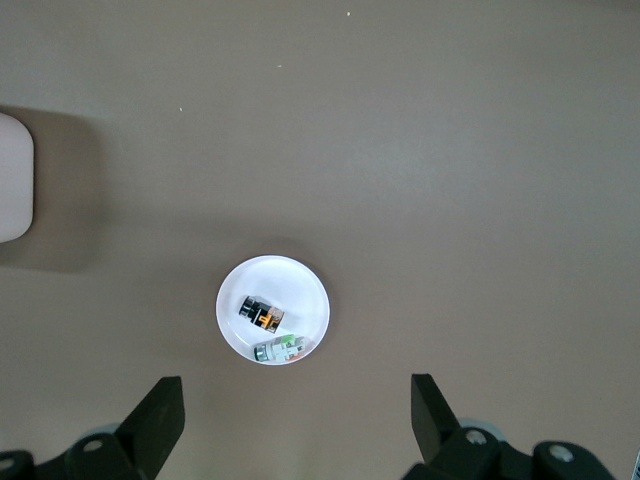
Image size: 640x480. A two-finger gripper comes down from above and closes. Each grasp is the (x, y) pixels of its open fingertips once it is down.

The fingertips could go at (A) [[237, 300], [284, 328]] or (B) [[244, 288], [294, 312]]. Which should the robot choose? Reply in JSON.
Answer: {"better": "A", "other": "slips"}

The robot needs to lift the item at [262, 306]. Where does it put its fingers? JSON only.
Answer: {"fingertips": [[251, 329], [274, 293]]}

